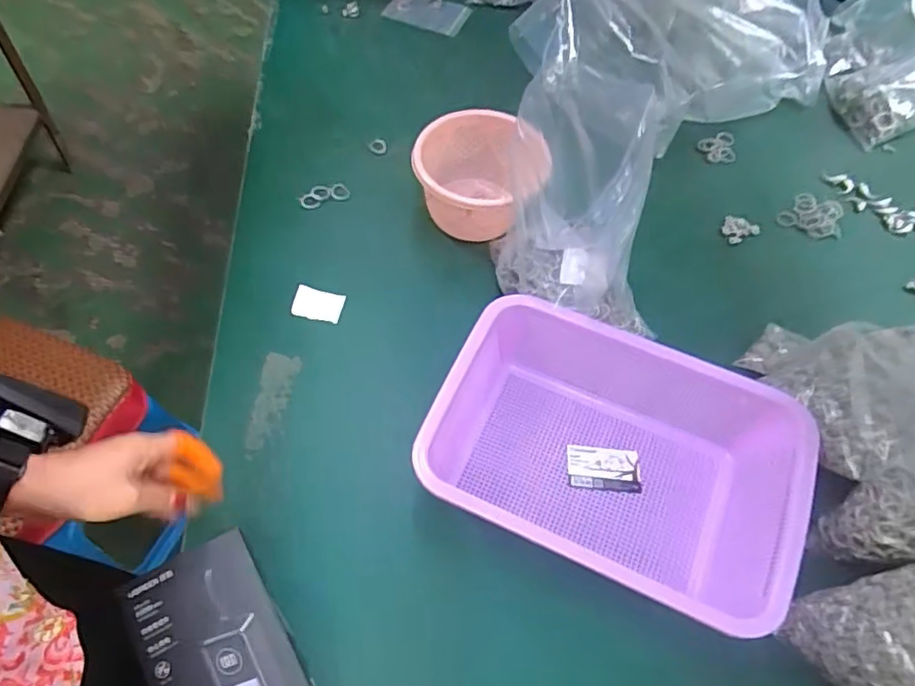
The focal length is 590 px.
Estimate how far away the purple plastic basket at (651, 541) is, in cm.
53.2
